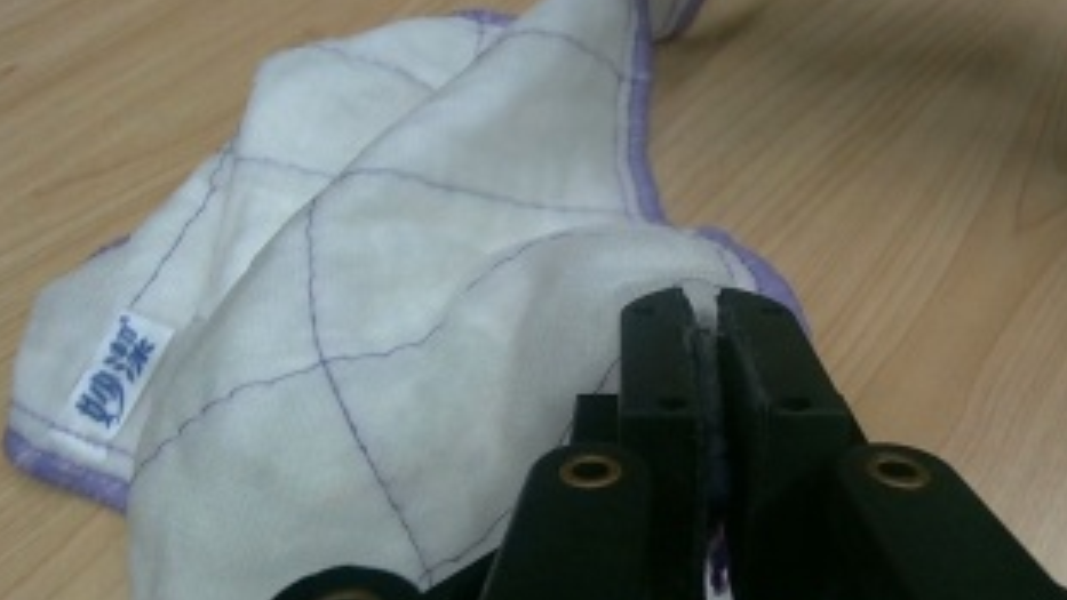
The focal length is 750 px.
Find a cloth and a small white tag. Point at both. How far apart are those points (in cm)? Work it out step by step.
Cloth: pixel (307, 368), depth ≈ 15.7 cm
Small white tag: pixel (108, 389), depth ≈ 16.5 cm
Difference in the image plane ≈ 4.9 cm
Depth difference = 16.5 - 15.7 = 0.8 cm
Straight-line distance = √(difference in the image plane² + depth difference²) = √(4.9² + 0.8²) = 5.0 cm
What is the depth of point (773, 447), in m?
0.078
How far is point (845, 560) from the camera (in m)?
0.071
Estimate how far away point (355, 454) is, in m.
0.147
